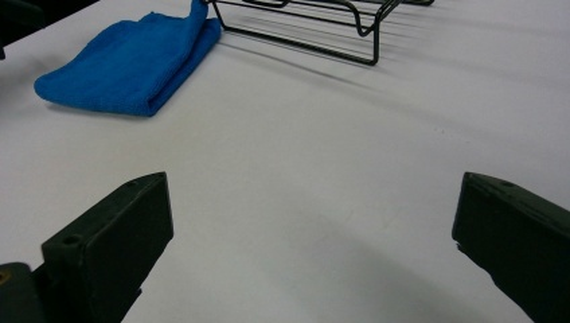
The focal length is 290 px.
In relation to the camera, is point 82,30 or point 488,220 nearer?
point 488,220

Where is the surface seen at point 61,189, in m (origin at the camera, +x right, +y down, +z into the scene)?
(-0.170, 0.021, 0.221)

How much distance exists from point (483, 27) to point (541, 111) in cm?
10.3

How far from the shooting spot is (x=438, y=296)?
123mm

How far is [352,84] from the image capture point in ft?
0.745

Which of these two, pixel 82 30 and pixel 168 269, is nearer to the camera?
pixel 168 269

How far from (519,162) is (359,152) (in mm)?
84

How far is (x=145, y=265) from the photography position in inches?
3.04

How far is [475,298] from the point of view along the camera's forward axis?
12.0 cm

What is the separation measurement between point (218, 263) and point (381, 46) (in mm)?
216

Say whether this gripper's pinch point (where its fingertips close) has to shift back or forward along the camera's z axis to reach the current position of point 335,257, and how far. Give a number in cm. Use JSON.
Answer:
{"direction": "forward", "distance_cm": 3.1}

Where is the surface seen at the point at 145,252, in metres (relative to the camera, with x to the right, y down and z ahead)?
(-0.037, 0.024, 0.077)

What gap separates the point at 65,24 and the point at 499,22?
23.95 inches

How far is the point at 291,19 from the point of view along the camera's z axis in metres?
0.319

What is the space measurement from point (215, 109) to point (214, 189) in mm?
83

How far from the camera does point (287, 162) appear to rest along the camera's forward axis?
190 millimetres

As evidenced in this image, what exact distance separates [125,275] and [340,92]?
0.192m

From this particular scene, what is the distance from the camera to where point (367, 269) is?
137mm

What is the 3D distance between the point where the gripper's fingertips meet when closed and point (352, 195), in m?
0.061

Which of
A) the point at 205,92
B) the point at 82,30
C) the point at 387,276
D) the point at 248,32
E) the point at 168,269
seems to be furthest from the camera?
the point at 82,30

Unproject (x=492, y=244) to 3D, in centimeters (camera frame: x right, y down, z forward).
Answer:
(5.4, 2.1, 7.5)

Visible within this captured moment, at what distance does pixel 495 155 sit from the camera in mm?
161

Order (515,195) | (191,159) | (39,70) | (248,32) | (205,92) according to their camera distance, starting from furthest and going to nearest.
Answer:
(39,70) > (248,32) > (205,92) > (191,159) > (515,195)

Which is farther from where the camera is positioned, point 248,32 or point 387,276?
point 248,32

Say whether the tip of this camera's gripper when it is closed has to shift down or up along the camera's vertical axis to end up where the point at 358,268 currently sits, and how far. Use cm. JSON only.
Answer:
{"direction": "down", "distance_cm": 4.4}

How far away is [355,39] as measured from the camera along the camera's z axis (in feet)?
0.876

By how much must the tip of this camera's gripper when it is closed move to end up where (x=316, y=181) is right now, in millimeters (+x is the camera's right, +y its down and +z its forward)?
(10, 5, 63)
